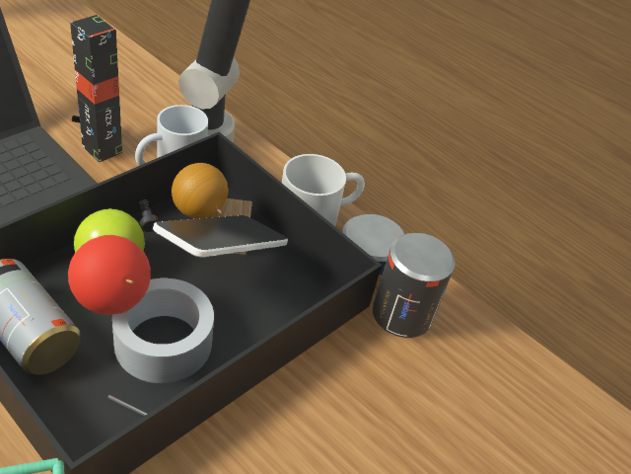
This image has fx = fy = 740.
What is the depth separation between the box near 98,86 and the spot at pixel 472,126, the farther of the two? 64.6 in
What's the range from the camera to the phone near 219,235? 31.8 in
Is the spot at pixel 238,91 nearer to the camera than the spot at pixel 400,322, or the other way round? the spot at pixel 400,322
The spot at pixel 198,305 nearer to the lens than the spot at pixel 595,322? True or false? true
